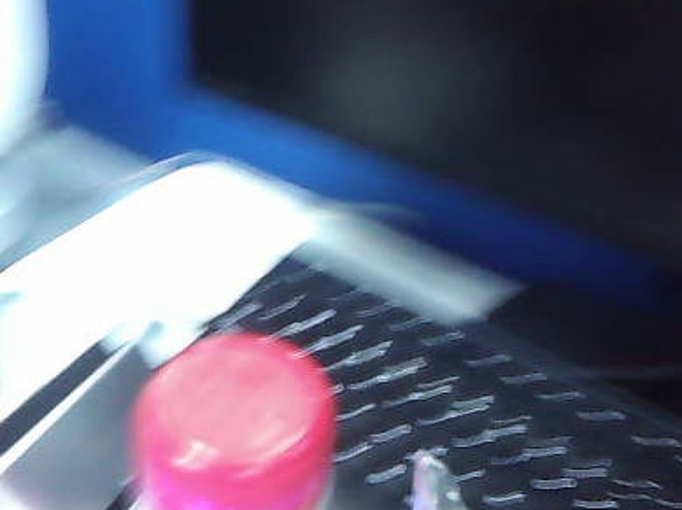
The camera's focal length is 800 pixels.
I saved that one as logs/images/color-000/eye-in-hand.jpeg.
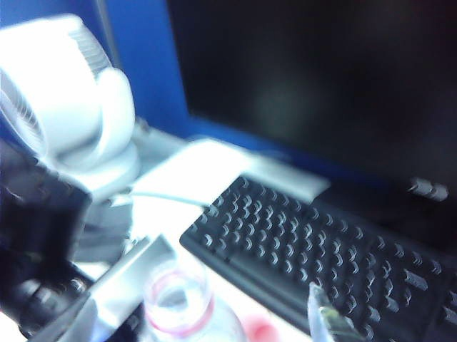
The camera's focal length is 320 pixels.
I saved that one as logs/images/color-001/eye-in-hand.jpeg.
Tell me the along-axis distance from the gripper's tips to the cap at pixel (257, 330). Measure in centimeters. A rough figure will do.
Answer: 15 centimeters
